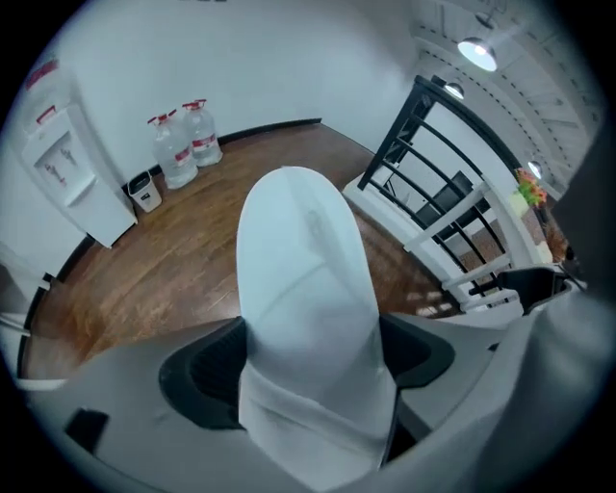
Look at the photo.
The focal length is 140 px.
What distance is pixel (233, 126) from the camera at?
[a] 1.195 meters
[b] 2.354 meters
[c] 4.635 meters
[a] 1.195 meters
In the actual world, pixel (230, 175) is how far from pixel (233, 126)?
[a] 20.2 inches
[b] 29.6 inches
[b] 29.6 inches
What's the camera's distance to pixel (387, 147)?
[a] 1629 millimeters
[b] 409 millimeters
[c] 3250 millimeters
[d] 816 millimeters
[d] 816 millimeters
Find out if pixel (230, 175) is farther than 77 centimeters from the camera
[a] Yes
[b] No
[a] Yes
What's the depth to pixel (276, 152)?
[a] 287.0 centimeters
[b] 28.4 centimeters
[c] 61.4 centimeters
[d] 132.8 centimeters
[d] 132.8 centimeters
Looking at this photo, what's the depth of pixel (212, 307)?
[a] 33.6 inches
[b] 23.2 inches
[b] 23.2 inches
